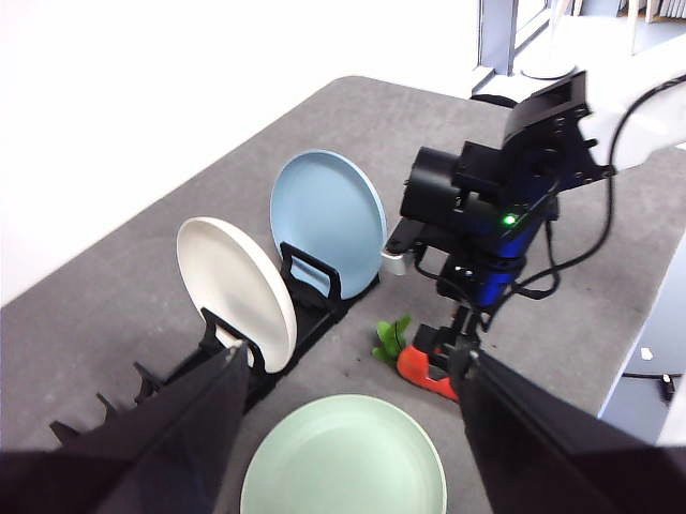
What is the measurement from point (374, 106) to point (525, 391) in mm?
1037

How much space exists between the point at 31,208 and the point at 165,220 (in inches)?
7.89

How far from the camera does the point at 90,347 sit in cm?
68.3

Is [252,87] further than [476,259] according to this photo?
Yes

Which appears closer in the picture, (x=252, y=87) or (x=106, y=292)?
(x=106, y=292)

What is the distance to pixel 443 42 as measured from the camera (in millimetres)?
1518

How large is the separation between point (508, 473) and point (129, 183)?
0.890 metres

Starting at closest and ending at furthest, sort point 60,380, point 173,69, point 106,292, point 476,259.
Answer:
point 476,259, point 60,380, point 106,292, point 173,69

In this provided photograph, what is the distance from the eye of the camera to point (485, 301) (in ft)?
1.384

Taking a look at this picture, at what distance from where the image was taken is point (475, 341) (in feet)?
1.510

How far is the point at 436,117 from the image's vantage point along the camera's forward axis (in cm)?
100.1

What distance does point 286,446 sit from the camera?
53.3 centimetres

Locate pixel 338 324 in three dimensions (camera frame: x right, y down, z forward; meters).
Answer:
(-0.017, 0.091, 0.653)

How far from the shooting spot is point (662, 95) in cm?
29.5

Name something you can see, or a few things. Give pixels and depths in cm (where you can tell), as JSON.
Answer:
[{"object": "green plate", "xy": [343, 460], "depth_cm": 51.9}, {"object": "carrot", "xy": [422, 369]}]

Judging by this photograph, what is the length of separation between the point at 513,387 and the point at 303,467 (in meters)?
0.471

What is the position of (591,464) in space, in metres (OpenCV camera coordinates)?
(0.036, 0.031, 0.072)

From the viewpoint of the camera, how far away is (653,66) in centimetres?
29.4
